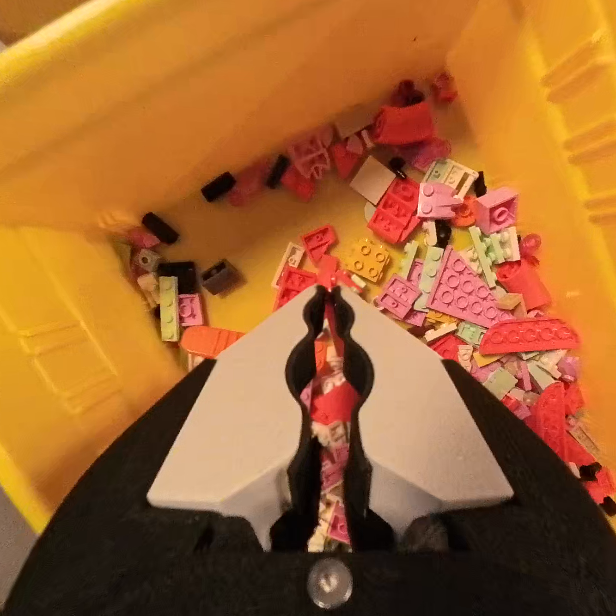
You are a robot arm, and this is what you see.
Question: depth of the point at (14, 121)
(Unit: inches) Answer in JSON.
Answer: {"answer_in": 4.0}

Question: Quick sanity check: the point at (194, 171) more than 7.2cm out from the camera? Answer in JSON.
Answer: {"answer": true}

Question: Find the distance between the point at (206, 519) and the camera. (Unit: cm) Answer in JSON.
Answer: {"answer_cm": 6.1}

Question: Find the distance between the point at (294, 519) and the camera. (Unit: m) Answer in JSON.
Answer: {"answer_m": 0.196}

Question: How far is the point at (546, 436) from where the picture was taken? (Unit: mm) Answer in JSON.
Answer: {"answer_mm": 181}

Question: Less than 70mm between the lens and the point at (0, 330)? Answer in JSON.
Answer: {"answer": false}

